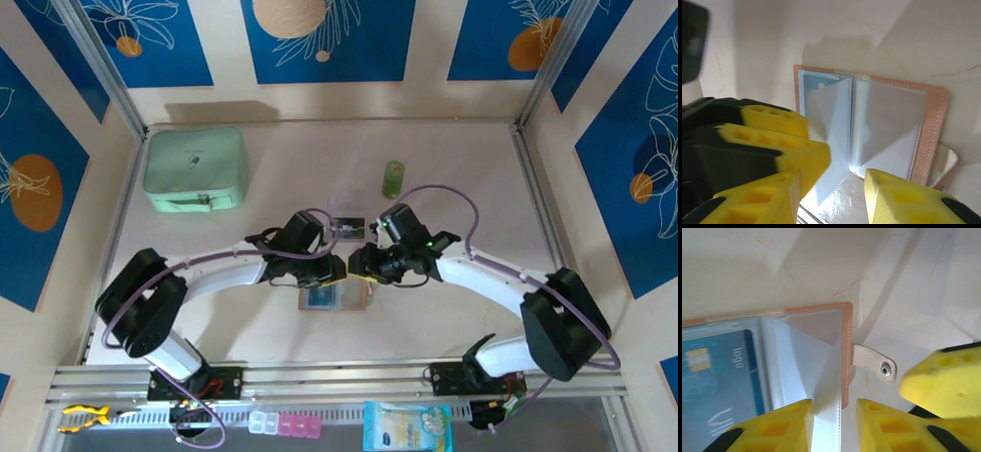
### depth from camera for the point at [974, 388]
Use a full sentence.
From the lens, the point at [974, 388] is about 102 mm away.

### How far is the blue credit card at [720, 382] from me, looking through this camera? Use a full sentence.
The blue credit card at [720, 382] lies at roughly 97 mm from the camera.

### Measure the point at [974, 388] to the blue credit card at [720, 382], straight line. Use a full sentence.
The real-world distance between the point at [974, 388] and the blue credit card at [720, 382] is approximately 140 mm.

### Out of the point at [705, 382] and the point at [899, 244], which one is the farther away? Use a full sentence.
Ranking the point at [705, 382] and the point at [899, 244] by depth, the farther comes out as the point at [899, 244].

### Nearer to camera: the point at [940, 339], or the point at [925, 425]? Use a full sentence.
Checking the point at [940, 339] against the point at [925, 425], the one with less depth is the point at [925, 425].

